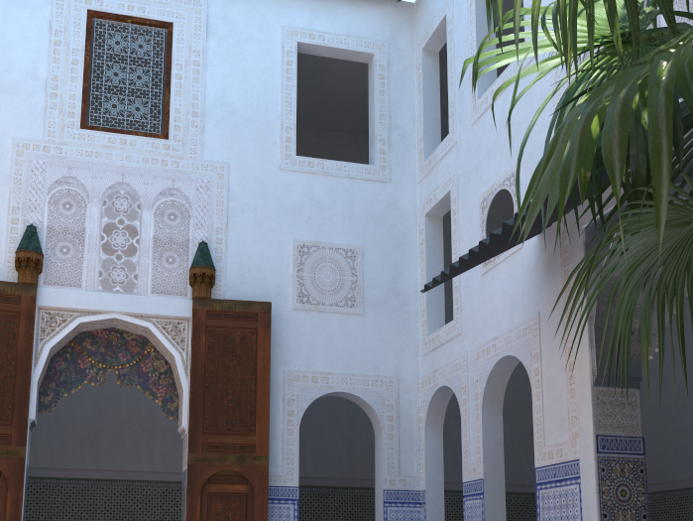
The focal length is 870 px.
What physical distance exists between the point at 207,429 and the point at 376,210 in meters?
2.23

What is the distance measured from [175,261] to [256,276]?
1.99 ft

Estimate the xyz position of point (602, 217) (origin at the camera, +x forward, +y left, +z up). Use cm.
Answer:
(335, -94, 15)

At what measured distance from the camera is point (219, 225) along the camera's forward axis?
6.58 m

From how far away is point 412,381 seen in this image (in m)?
6.65

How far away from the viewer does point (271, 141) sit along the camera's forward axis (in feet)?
22.8

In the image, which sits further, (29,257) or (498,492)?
(29,257)

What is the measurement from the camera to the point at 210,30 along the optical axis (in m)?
7.10

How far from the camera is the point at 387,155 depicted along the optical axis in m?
7.21

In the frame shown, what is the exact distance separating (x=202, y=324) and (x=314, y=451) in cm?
286

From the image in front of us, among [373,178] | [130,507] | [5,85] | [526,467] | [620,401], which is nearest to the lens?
[620,401]

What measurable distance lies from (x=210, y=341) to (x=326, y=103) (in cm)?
383

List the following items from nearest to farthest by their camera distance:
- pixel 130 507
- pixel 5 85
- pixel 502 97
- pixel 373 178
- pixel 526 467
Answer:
1. pixel 502 97
2. pixel 5 85
3. pixel 373 178
4. pixel 130 507
5. pixel 526 467

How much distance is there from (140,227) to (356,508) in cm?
380

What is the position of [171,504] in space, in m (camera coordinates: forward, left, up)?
(7.97, 1.67, -2.31)

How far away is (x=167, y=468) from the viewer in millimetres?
8076

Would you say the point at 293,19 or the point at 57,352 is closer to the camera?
the point at 57,352

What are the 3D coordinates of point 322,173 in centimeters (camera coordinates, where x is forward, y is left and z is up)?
(698, 19, 67)

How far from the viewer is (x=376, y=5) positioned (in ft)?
25.1

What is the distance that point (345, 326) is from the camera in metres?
6.63

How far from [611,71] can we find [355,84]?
5.94 meters

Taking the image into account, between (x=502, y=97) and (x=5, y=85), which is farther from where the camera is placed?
(x=5, y=85)

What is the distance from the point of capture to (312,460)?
8.53 m
